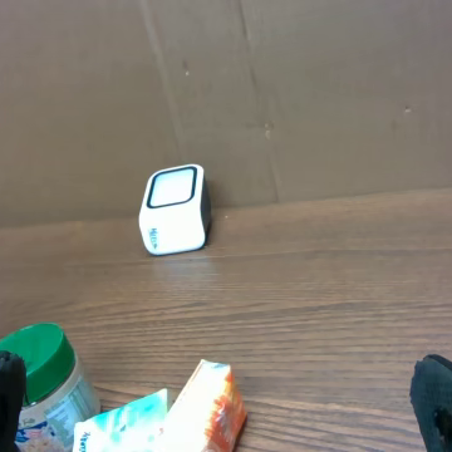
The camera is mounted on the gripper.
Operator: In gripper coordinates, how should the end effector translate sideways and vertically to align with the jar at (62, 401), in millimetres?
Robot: left: 112 mm, down: 159 mm
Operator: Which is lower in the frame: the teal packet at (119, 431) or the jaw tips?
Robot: the teal packet at (119, 431)
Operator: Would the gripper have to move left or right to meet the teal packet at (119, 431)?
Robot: left
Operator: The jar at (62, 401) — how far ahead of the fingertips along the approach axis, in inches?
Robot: 5.2 in
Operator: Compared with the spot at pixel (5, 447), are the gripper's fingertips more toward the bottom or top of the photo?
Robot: top
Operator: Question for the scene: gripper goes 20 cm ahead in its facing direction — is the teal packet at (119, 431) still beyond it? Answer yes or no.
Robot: no
